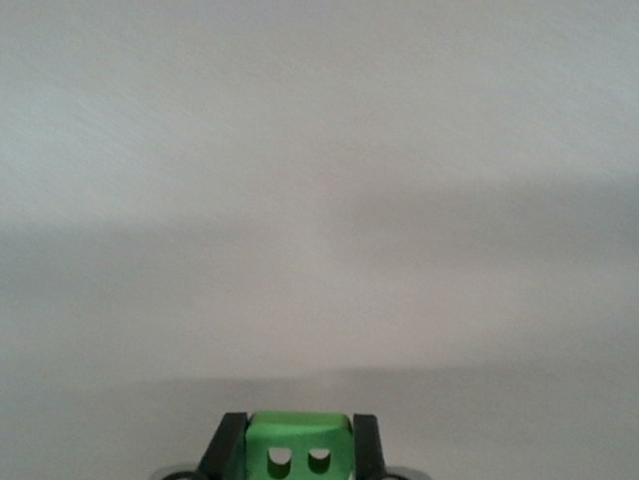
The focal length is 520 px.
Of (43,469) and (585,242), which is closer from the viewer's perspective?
(585,242)

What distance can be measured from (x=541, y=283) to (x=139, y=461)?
0.583 ft

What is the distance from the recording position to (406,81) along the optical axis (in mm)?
191

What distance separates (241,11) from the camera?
191 millimetres

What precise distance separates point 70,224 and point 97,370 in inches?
2.34

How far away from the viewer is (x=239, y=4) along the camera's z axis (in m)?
0.191

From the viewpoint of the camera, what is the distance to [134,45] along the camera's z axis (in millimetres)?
195

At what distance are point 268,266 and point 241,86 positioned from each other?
6.7 cm

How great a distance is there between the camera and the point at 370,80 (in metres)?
0.192

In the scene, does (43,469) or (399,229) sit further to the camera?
(43,469)

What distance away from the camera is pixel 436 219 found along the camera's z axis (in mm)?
196

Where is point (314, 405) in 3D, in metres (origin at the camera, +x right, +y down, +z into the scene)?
(-0.002, 0.066, 0.207)

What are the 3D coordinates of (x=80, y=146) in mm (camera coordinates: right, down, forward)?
(-91, -35, 201)

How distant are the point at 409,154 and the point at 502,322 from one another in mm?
74

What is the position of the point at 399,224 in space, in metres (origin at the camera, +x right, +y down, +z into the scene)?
(0.030, -0.006, 0.197)

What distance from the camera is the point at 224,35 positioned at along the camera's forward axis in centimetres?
19.3

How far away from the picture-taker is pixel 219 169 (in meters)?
0.199

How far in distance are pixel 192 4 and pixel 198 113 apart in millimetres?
38

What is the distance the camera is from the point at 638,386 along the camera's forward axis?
0.199m

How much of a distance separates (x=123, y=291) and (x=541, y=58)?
0.590 ft
